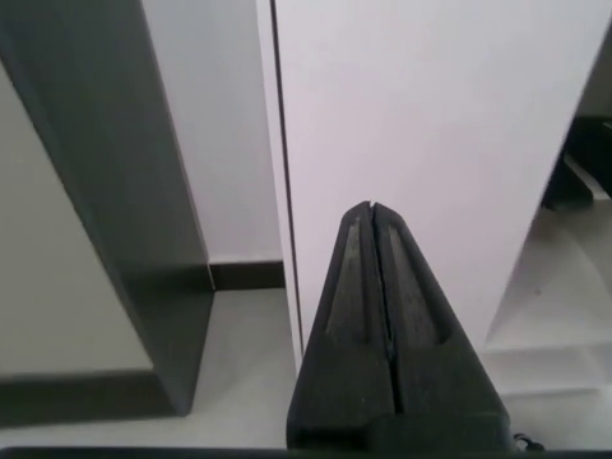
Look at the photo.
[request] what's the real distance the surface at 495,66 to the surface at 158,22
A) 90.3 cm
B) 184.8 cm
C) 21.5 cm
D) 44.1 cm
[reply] D)
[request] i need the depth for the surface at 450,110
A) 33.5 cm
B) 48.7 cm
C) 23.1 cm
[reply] A)
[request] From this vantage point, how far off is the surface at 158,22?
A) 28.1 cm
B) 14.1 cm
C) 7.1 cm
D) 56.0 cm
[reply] D)
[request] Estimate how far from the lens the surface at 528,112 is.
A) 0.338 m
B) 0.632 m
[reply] A)
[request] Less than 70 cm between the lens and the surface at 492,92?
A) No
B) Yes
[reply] B)
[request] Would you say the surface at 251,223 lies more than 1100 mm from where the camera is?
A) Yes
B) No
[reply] B)
